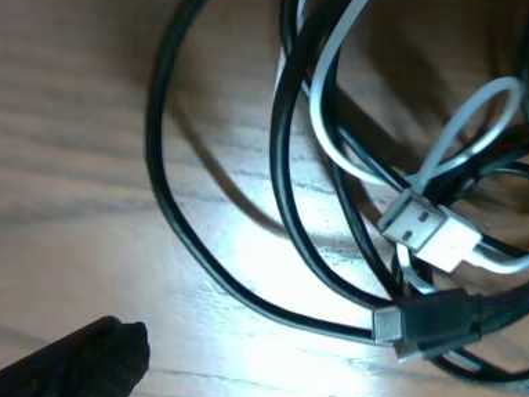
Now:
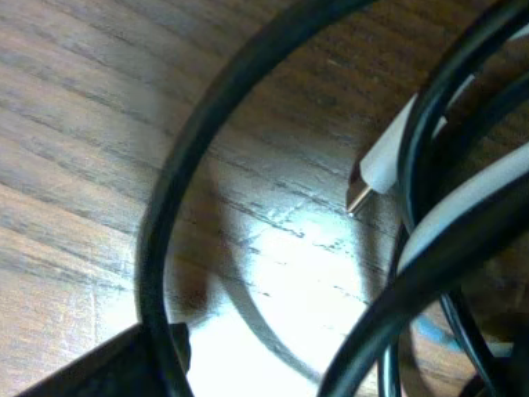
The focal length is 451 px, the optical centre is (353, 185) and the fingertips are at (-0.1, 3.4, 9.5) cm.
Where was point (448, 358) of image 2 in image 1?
[384, 186]
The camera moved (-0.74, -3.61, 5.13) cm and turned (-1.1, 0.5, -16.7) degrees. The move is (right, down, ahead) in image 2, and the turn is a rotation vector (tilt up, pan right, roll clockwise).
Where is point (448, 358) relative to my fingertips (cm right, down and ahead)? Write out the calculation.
Match in image 1: (384, 186)
Lens distortion: small
Corrected for the turn = (384, 186) rotated by (1.1, -0.5, 16.7) degrees = (380, 186)
Shift in y = 186 - 358 = -172 px
Pixels from centre = 186 - 185 = 1 px
Depth = (focal length * move down - pixels from centre * move ahead) / shift = (451 * (-3.61) - 1 * 5.13) / (-172) = (-1628.11 - 5.13) / (-172) = -1633.24 / (-172) = 9.5 cm
Right of the camera = (x - centre x) * depth / focal length = (448 - 353) * 9.5 / 451 = 2.0 cm
Down from the camera = (y - centre y) * depth / focal length = (358 - 185) * 9.5 / 451 = 3.6 cm
Offset = (right, down, depth) - fingertips = (2.0, 3.6, 9.5) - (-0.1, 3.4, 9.5) = (2.1, 0.2, 0.0) cm
Between the fingers? maybe
